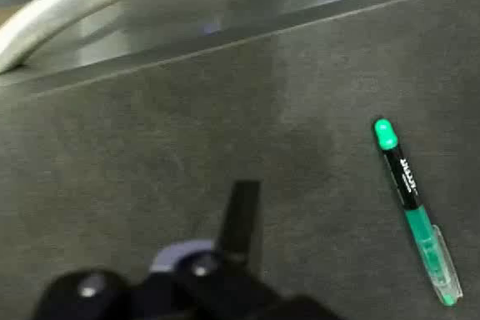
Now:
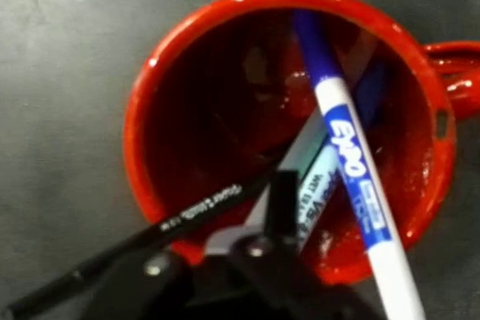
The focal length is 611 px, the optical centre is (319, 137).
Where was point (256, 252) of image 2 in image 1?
on the gripper
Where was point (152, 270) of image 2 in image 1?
on the gripper
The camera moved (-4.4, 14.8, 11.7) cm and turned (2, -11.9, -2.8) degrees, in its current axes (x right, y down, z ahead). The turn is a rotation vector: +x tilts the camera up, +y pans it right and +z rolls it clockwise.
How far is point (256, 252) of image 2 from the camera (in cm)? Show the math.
Same point in image 1: it moves with the camera, so can't triangulate
Estimated depth: about 11.8 cm
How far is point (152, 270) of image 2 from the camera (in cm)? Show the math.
Same point in image 1: it moves with the camera, so can't triangulate
Estimated depth: about 10.9 cm
